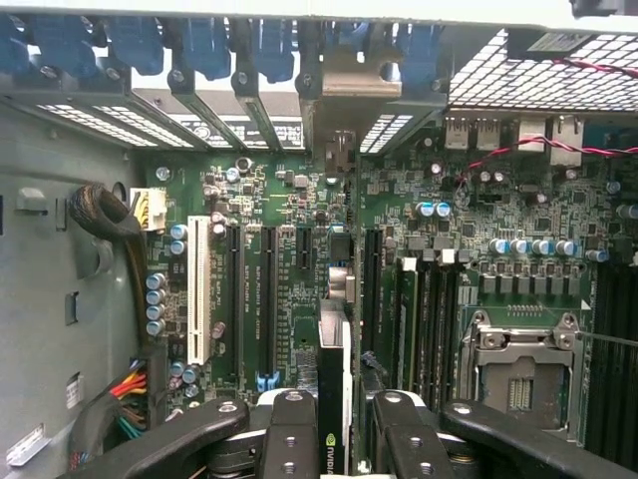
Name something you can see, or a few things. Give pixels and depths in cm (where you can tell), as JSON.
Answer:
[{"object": "motherboard", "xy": [478, 210], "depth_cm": 23.5}, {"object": "gpu", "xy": [334, 349]}, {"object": "processor socket", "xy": [518, 369], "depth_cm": 23.9}]

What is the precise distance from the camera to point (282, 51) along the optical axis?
0.11m

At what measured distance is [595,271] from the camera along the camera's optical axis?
0.24m

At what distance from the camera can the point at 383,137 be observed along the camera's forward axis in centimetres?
17.8

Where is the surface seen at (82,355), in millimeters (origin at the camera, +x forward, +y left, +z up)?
(186, 113, -53)

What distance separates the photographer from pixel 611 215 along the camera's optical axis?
0.24 m

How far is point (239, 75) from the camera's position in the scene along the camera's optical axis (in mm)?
121

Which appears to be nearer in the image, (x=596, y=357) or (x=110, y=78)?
(x=110, y=78)

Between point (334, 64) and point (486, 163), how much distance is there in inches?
5.64

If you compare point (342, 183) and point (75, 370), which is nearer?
point (75, 370)

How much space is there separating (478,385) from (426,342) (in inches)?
1.66

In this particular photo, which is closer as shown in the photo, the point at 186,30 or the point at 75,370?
the point at 186,30

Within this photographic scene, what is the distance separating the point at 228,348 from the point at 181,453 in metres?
0.16

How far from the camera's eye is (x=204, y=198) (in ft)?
0.77

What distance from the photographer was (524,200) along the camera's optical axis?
235 millimetres

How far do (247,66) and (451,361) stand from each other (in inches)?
7.89

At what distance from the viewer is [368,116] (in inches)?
5.63

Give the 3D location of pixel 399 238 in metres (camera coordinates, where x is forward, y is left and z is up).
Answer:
(0.236, -0.049, 0.004)
